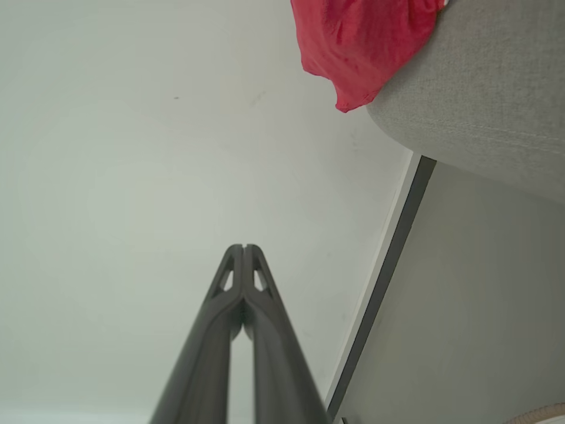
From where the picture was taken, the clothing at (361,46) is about 24.2 centimeters away.
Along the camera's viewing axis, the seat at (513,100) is 18.8 centimeters out.
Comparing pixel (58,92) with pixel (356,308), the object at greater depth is pixel (356,308).
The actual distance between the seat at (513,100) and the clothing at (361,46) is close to 11.3 centimeters.
